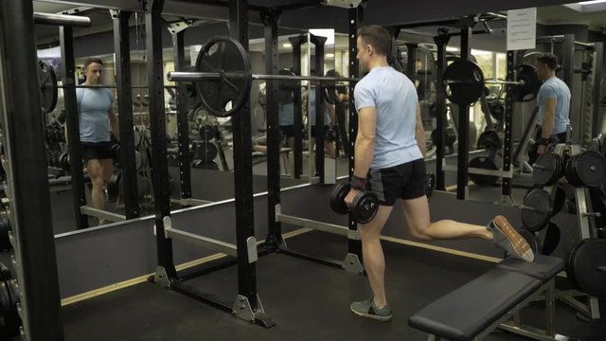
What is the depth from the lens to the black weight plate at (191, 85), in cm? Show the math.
Edges: (188, 65), (191, 98)
Physical size parallel to the image plane: about 26.1 cm
Apparent size = sqrt((191 - 188)^2 + (98 - 65)^2) = 33 px
Focal length: about 510 px
Distance = focal length * physical size / apparent size = 510 * 26.1 / 33 = 403.4 cm
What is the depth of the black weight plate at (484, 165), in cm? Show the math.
Edges: (483, 156), (483, 186)
Physical size parallel to the image plane: about 26.3 cm
Apparent size = 186 - 156 = 30 px
Distance = focal length * physical size / apparent size = 510 * 26.3 / 30 = 447.1 cm
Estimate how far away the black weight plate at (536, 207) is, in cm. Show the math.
Edges: (536, 188), (536, 231)
Physical size parallel to the image plane: about 23.6 cm
Apparent size = 231 - 188 = 43 px
Distance = focal length * physical size / apparent size = 510 * 23.6 / 43 = 279.9 cm
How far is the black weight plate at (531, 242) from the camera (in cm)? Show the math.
Edges: (522, 228), (541, 253)
Physical size parallel to the image plane: about 16.7 cm
Apparent size = sqrt((541 - 522)^2 + (253 - 228)^2) = 31 px
Distance = focal length * physical size / apparent size = 510 * 16.7 / 31 = 274.7 cm
